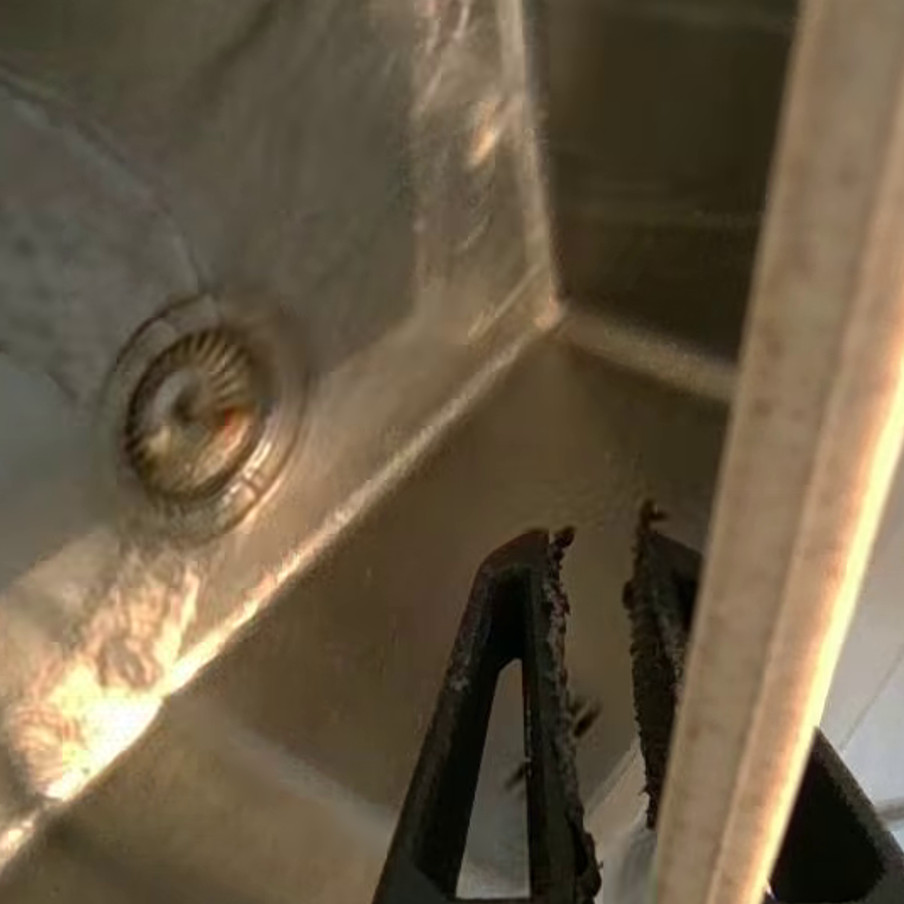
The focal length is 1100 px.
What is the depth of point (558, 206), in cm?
59.1
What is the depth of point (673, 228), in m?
0.562
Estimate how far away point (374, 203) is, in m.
0.499
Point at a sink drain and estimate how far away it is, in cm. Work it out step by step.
Location: (205, 384)
Endpoints: (138, 490), (265, 332)
Size in pixels = √((265 - 138)² + (490 - 332)²) = 203 px
True size ≈ 9.0 cm
Distance from the camera = focal length · true size / size in pixels = 1100 · 9.0 / 203 = 48.8 cm
